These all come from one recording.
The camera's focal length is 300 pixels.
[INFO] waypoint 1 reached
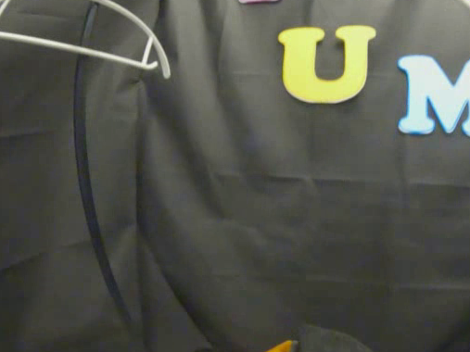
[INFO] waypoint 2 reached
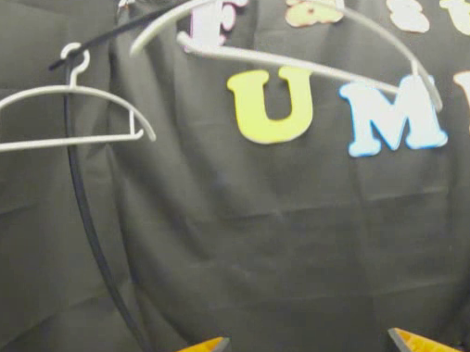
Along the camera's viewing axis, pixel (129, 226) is 884 millimeters out.
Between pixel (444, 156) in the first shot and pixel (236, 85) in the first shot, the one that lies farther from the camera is pixel (236, 85) in the first shot.
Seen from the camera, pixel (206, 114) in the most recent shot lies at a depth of 838 millimeters.
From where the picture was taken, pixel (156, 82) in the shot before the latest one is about 1009 millimeters away.
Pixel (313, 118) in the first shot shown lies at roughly 834 millimeters from the camera.
